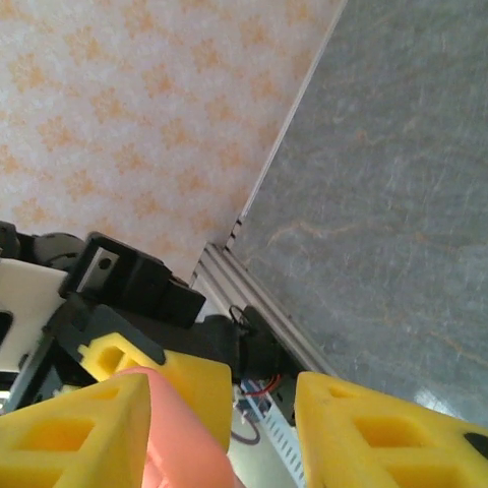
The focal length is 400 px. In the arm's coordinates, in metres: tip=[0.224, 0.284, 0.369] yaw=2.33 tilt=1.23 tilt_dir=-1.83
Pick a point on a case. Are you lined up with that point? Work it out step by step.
Case: pixel (177, 437)
Going straight down, the gripper lands: right of the picture
Offset right in the picture ~ -0.020 m
Offset up in the picture ~ -0.010 m
Picture right, in the arm's axes = (cos(yaw), sin(yaw)) = (cos(2.33), sin(2.33)) = (-0.688, 0.725)
Picture up, in the arm's axes = (-sin(yaw), cos(yaw)) = (-0.725, -0.688)
Move = offset right * picture right + offset up * picture up = -0.020 * (-0.688, 0.725) + (-0.010) * (-0.725, -0.688) = (0.021, -0.008) m
Target = tip + move = (0.224, 0.284) + (0.021, -0.008) = (0.245, 0.276) m
Length of the move = sqrt(0.021**2 + (-0.008)**2) = 0.022 m
Lined up (within 0.02 m)? 0.022 >= 0.02, so no
